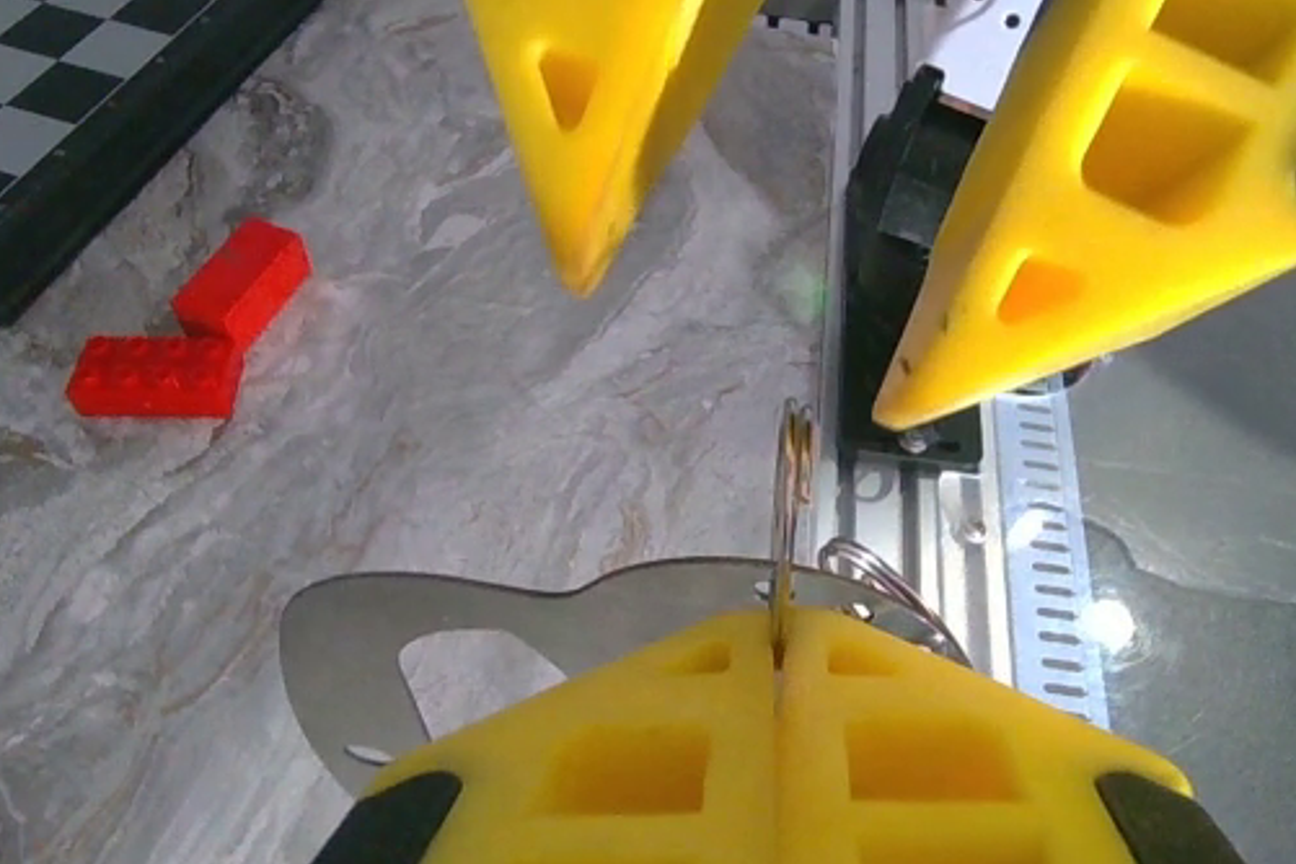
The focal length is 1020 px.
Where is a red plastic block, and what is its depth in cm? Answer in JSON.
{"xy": [249, 278], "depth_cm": 47.2}
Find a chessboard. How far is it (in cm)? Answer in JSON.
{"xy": [107, 11], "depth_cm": 56.3}
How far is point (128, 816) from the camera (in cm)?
35.4
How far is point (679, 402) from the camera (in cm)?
49.5
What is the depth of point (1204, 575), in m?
0.47
